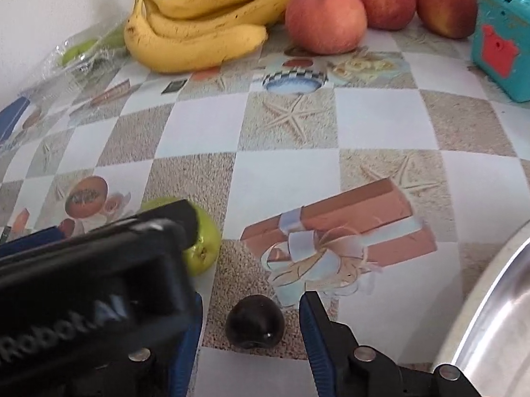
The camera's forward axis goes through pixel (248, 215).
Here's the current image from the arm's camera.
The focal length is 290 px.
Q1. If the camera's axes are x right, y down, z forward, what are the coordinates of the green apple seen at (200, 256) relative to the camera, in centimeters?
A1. [-2.3, 1.6, 13.8]

